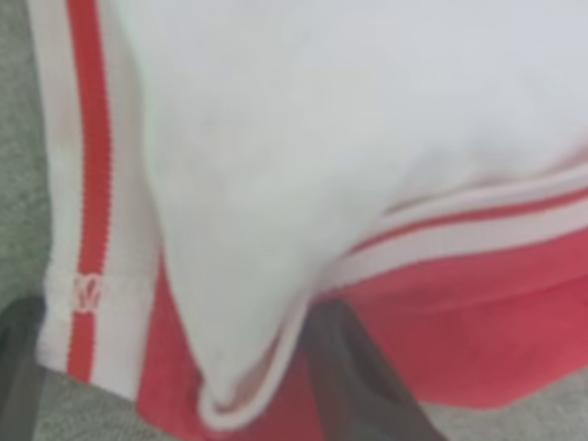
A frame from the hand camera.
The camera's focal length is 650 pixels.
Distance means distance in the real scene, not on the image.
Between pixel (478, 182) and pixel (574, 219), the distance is 1.8 cm.
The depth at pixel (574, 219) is 10.5 cm.
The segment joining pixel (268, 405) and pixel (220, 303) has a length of 1.9 cm.
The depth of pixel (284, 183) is 9.0 cm.
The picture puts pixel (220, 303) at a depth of 9.2 cm.
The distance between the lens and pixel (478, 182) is 9.8 cm.
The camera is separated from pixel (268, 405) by 9.9 cm.
